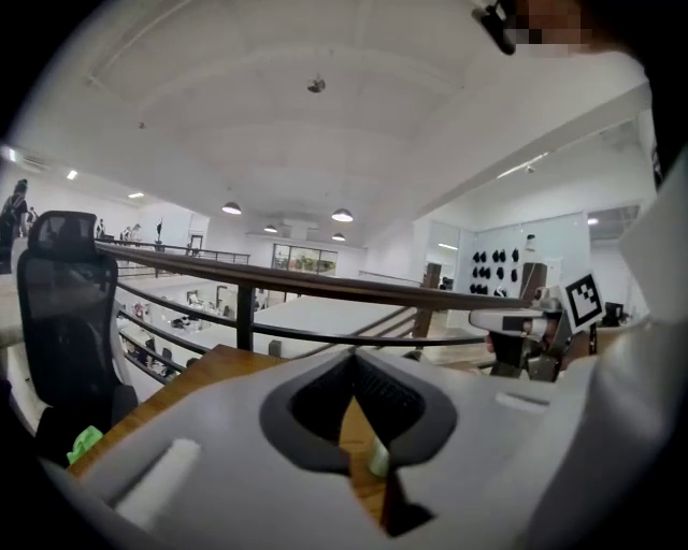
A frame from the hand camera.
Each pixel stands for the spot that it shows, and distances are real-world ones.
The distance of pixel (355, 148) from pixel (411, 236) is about 7 feet.
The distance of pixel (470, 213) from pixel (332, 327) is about 12 feet.
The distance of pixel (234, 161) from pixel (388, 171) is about 13 feet.
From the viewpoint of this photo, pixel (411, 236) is 11 feet away.
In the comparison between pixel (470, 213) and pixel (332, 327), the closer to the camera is pixel (332, 327).
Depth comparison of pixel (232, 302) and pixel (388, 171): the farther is pixel (232, 302).
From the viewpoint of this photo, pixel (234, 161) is 10 feet away.
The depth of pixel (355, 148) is 9 feet.
